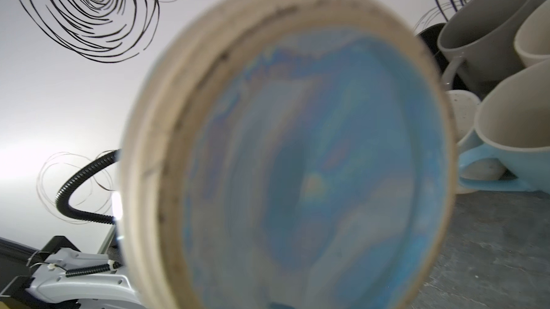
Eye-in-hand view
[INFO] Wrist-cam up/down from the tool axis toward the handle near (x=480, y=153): up
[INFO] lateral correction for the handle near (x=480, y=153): right: 195 mm
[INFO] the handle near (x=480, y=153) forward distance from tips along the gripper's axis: 109 mm
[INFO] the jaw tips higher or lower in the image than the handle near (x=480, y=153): lower
